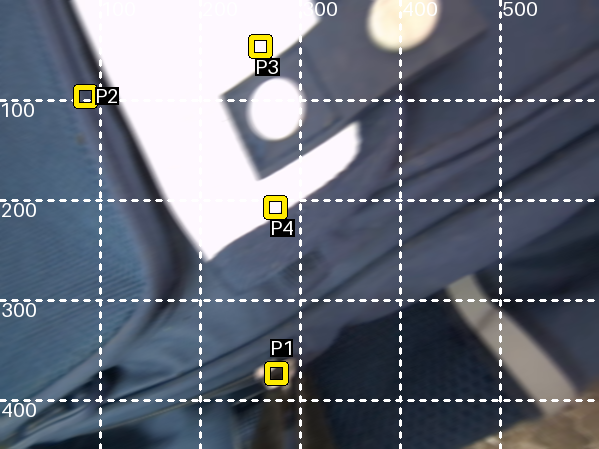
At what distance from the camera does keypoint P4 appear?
74 mm

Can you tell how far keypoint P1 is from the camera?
86 mm

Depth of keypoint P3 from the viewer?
72 mm

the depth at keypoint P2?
76 mm

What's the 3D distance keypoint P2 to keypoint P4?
68 mm

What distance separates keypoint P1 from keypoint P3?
96 mm

